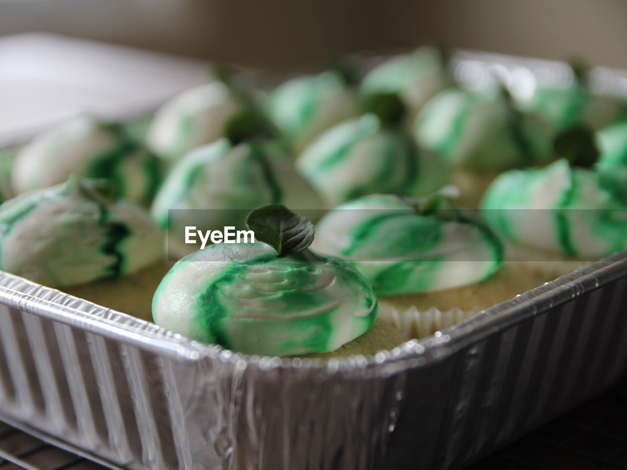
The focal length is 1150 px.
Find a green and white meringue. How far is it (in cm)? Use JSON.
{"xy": [265, 300], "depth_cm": 27.6}
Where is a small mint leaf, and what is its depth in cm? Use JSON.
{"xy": [281, 228], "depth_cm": 28.7}
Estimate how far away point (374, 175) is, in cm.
38.5
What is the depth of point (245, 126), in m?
0.37
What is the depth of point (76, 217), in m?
0.33
